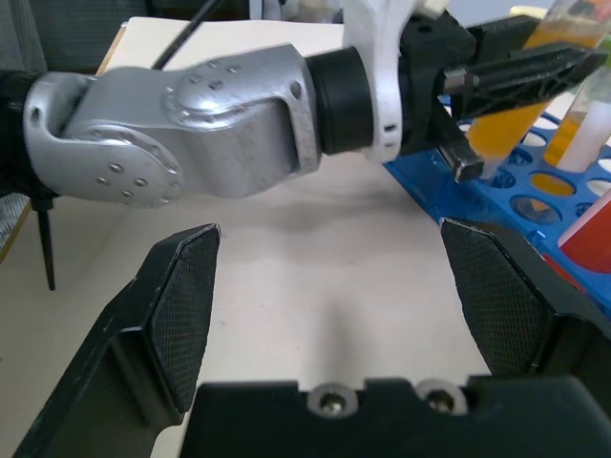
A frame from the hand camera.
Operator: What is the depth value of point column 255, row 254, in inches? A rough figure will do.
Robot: It's about 9 in away.
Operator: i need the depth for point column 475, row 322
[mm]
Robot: Somewhere near 86 mm.
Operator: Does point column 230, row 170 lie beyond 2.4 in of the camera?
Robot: yes
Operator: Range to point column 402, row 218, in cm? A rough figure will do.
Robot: 25 cm, roughly.
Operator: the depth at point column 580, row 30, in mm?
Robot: Looks like 163 mm.
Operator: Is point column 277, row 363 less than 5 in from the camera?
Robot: no
